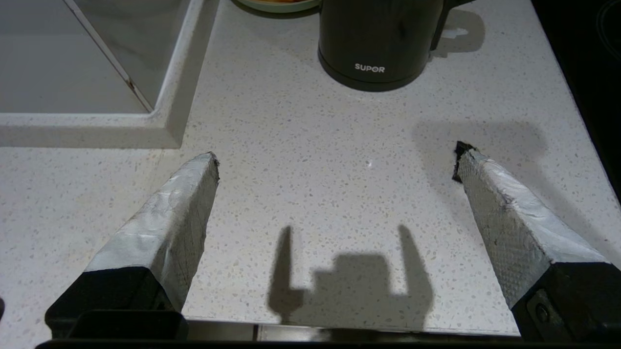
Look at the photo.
[request] From where this photo was taken, how far away is pixel column 446, row 207? Reply in plain English.
[reply] About 315 mm from the camera.
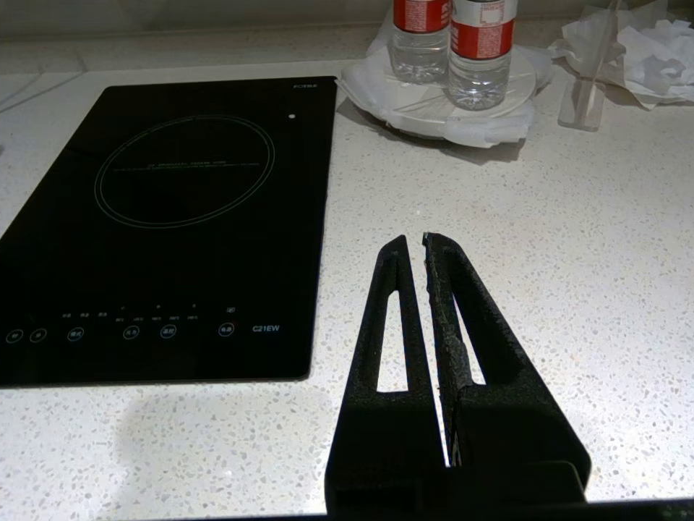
[request] From where this photo was taken, how far away is pixel column 248, row 137? Reply in plain English.
[reply] About 525 mm from the camera.
